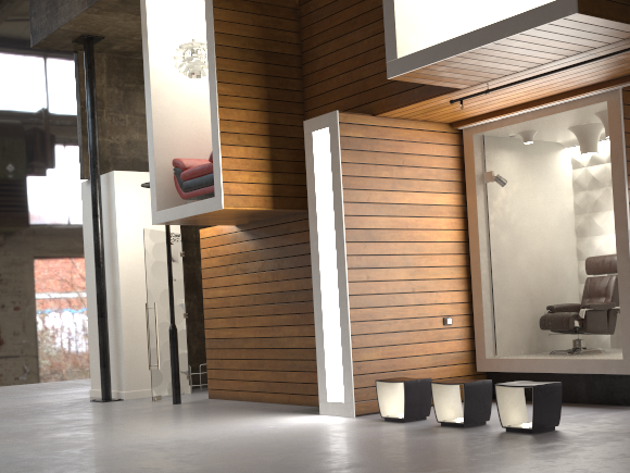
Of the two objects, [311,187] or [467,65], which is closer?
[467,65]

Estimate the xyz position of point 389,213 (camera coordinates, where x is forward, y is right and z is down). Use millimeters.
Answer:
(10085, 772, -233)

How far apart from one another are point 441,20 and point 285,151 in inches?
106

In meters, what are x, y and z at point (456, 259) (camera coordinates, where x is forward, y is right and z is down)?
(10.63, 1.55, 0.26)

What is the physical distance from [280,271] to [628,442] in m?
5.26

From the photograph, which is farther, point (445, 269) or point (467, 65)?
point (445, 269)

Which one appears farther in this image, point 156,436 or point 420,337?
point 420,337

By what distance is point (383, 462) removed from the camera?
6.60 meters

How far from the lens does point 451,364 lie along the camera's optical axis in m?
10.4

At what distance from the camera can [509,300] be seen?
10821mm

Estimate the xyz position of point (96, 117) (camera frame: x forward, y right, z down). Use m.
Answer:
(13.51, -3.07, -1.65)

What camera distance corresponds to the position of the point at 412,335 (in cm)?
1012

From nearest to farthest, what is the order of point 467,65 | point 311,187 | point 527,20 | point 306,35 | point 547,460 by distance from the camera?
point 547,460 < point 527,20 < point 467,65 < point 311,187 < point 306,35

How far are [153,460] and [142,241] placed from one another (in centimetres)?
668

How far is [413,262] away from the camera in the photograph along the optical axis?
1022 cm

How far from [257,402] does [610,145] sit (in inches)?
203

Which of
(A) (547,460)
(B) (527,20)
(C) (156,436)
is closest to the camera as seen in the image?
(A) (547,460)

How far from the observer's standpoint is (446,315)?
10484mm

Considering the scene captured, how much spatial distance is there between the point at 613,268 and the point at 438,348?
2146 millimetres

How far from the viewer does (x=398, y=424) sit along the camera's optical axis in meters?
8.76

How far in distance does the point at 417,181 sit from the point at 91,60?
5.60 m

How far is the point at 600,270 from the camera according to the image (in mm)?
10865

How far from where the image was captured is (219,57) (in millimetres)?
10425
